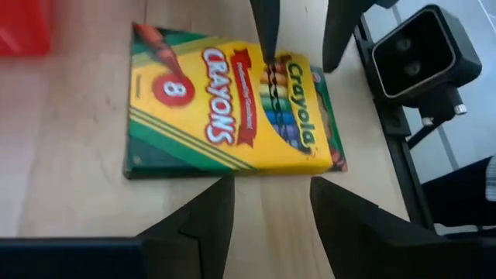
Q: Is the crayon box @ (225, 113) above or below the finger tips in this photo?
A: Above.
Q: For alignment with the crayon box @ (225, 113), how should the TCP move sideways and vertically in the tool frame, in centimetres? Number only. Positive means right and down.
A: (-2.2, -2.8)
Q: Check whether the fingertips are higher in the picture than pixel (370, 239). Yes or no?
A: Yes.
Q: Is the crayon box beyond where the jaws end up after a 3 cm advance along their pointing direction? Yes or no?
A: No.
